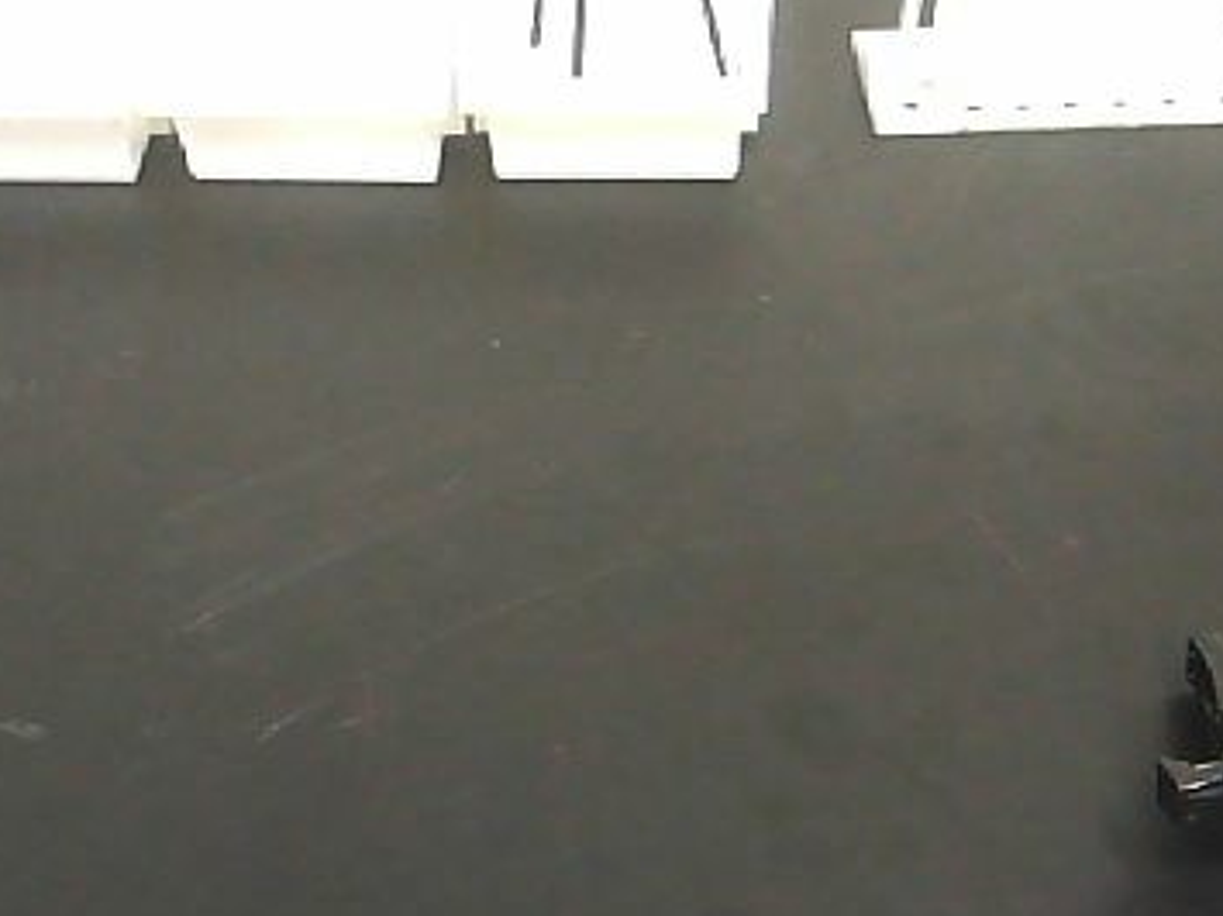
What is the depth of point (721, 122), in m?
0.866
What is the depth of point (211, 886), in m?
0.618
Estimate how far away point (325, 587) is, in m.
0.713
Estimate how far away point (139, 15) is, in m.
0.848
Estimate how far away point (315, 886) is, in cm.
61.6
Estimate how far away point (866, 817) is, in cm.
63.8
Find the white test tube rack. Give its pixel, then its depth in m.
(1135, 49), 0.943 m
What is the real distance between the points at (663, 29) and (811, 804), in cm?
57.4
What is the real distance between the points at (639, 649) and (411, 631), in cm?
9.4
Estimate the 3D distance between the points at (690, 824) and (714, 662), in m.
0.083
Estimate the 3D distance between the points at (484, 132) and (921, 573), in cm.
35.3
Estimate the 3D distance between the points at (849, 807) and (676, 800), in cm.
6.5
